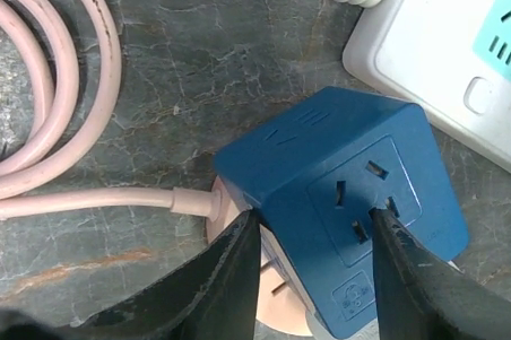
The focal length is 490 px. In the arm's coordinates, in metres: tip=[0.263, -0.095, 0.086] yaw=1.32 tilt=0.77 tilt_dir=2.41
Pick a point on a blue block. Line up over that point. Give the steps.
Blue block: pixel (339, 159)
Where the gripper would land: (315, 223)
Error right in the image ≈ 0.005 m
Error up in the image ≈ 0.021 m
Image right, in the arm's axes = (cos(yaw), sin(yaw)) = (cos(1.32), sin(1.32)) = (0.248, 0.969)
Image up, in the arm's axes = (-sin(yaw), cos(yaw)) = (-0.969, 0.248)
Move = error right × image right + error up × image up = 0.005 × (0.248, 0.969) + 0.021 × (-0.969, 0.248) = (-0.019, 0.010) m
Target = tip + move = (0.263, -0.095) + (-0.019, 0.010) = (0.244, -0.085) m
Distance to move = √((-0.019)² + 0.010²) = 0.021 m
Already lined up (within 0.02 m)? 0.021 ≥ 0.02, so no
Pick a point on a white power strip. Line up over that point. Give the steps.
White power strip: pixel (465, 44)
Where the gripper would land: (315, 223)
Error right in the image ≈ 0.095 m
Error up in the image ≈ 0.054 m
Image right, in the arm's axes = (cos(yaw), sin(yaw)) = (cos(1.32), sin(1.32)) = (0.248, 0.969)
Image up, in the arm's axes = (-sin(yaw), cos(yaw)) = (-0.969, 0.248)
Move = error right × image right + error up × image up = 0.095 × (0.248, 0.969) + 0.054 × (-0.969, 0.248) = (-0.029, 0.105) m
Target = tip + move = (0.263, -0.095) + (-0.029, 0.105) = (0.234, 0.010) m
Distance to move = √((-0.029)² + 0.105²) = 0.109 m
Already lined up (within 0.02 m)? 0.109 ≥ 0.02, so no
